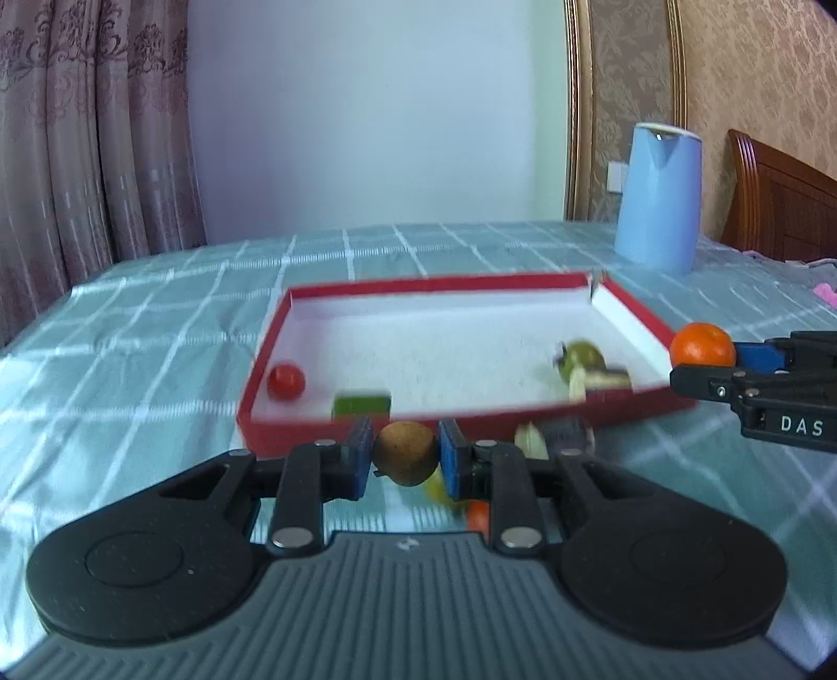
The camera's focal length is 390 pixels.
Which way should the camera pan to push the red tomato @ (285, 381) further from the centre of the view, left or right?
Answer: Right
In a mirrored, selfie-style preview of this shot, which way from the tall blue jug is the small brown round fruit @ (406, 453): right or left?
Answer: Right
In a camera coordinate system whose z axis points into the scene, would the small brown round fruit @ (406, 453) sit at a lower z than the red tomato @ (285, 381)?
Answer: Yes
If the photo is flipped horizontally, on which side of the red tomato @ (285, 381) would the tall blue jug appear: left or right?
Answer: Left
